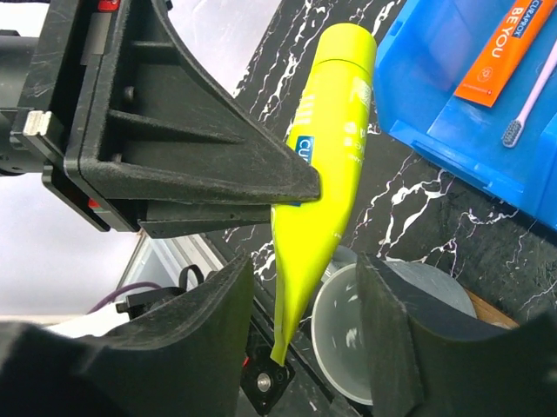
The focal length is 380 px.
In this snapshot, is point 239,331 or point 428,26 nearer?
point 239,331

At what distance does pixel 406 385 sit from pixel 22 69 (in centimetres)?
16.5

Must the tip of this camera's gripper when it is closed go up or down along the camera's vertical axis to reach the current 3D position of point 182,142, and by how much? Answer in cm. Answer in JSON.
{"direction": "up", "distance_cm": 4.5}

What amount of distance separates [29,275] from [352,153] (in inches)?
26.23

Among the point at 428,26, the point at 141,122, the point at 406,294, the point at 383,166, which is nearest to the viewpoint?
the point at 406,294

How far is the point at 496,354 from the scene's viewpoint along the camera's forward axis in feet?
0.140

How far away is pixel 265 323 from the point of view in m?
0.463

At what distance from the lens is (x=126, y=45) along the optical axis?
0.149 meters

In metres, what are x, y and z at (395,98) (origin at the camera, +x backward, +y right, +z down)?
(-0.311, 0.099, -0.093)

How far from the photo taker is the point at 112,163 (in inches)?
5.10

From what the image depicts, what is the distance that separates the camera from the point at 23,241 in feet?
1.992

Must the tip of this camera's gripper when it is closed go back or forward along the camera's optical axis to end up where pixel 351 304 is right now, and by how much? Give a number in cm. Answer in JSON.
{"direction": "forward", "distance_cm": 14.4}

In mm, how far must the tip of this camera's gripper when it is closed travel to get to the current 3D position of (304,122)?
57

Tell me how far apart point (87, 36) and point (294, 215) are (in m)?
0.106

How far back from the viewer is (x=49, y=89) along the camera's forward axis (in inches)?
5.18

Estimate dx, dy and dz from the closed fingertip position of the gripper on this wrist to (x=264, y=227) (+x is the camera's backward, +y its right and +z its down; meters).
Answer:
(-0.347, -0.022, 0.005)

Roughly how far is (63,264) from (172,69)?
614mm

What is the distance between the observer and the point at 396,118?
1.065 ft

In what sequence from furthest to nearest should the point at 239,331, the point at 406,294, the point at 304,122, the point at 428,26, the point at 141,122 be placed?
the point at 428,26
the point at 304,122
the point at 141,122
the point at 239,331
the point at 406,294

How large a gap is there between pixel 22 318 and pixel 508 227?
73.9 cm

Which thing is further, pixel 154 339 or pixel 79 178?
pixel 79 178

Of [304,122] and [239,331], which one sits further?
[304,122]

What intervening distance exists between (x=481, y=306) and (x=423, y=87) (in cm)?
19.1

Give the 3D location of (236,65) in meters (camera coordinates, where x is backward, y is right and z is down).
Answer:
(-0.619, -0.067, -0.231)

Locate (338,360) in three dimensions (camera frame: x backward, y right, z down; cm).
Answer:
(-27.1, 4.4, 11.1)

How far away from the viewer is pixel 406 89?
312 millimetres

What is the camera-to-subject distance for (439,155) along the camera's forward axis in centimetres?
29.4
